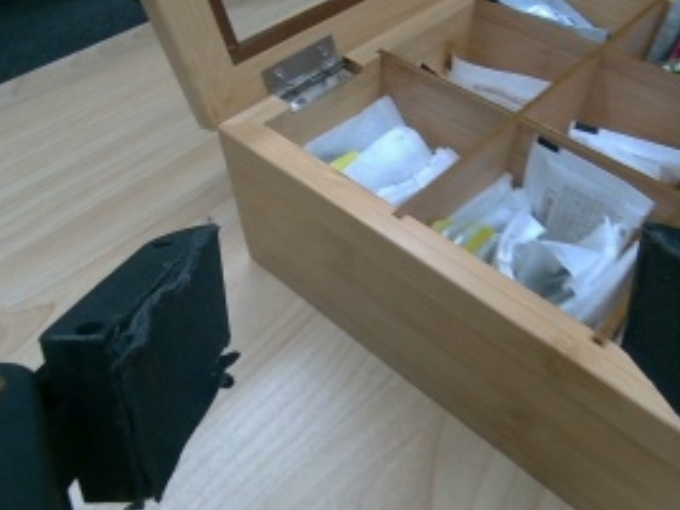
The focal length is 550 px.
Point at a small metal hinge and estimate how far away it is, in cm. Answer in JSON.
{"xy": [303, 77], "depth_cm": 22.3}
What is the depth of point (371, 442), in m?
0.204
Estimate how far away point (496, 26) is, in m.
0.268
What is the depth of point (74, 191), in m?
0.284
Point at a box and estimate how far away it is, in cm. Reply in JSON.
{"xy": [531, 374], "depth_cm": 16.0}
